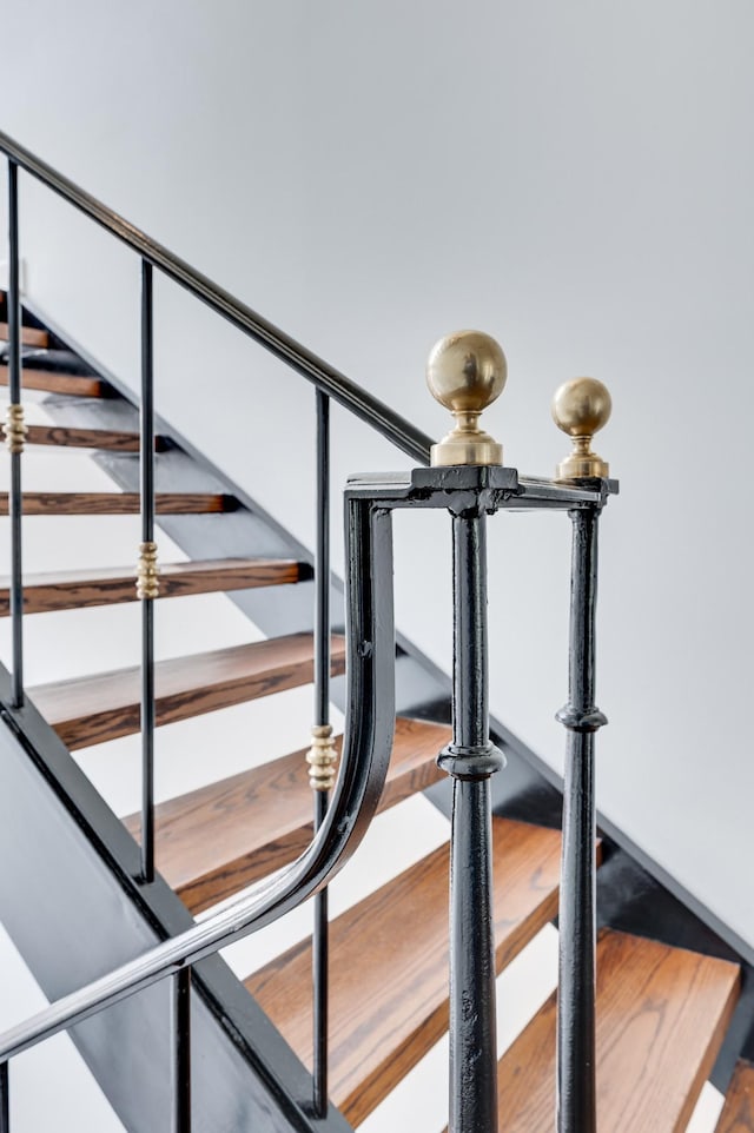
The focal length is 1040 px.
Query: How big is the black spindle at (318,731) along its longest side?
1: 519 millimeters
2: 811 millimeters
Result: 2
